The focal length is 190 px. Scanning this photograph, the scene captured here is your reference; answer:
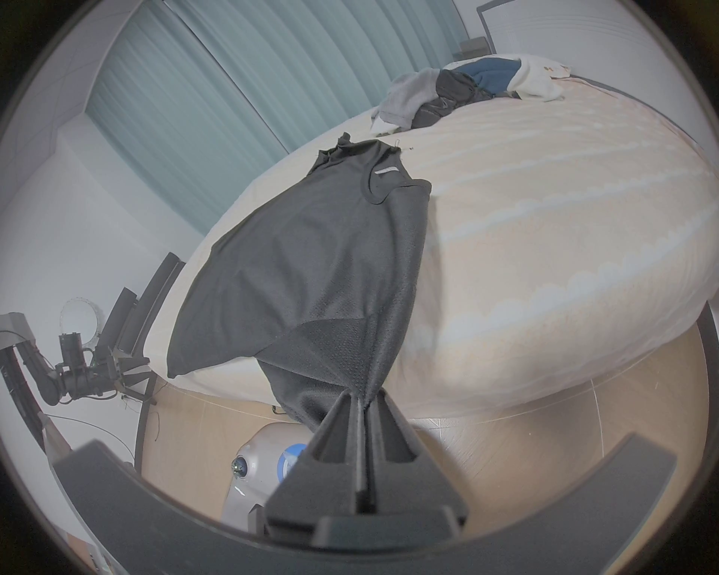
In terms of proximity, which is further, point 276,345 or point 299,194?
point 299,194

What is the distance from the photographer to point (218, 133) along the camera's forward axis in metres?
1.157

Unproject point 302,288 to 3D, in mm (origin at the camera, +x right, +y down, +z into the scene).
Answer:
(-58, 1, 194)

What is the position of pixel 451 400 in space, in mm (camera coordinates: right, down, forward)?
(72, 88, 130)

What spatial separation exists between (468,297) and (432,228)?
0.246 feet

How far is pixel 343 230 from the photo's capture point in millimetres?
221

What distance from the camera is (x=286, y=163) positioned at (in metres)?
0.856

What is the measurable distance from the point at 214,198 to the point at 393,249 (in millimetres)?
2401

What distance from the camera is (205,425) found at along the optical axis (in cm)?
72.4

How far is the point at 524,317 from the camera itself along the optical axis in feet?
0.314

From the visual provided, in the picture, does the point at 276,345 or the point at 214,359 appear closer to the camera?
the point at 276,345

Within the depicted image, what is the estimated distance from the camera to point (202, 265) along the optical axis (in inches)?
21.69

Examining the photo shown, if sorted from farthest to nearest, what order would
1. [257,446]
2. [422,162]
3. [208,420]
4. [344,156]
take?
[208,420] → [344,156] → [257,446] → [422,162]

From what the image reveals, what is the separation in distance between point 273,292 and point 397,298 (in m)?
0.155

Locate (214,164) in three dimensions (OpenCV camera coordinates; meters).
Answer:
(-1.372, -1.165, 1.380)

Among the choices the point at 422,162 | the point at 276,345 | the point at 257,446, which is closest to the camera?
the point at 276,345

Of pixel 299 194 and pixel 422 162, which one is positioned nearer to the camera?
pixel 422 162

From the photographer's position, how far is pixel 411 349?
123 mm

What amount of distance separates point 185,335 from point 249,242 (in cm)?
22.8

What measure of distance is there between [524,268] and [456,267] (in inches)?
1.87

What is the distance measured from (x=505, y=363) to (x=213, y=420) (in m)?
1.211

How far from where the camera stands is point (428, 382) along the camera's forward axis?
12.5 cm

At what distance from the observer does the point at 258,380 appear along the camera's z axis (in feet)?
0.629
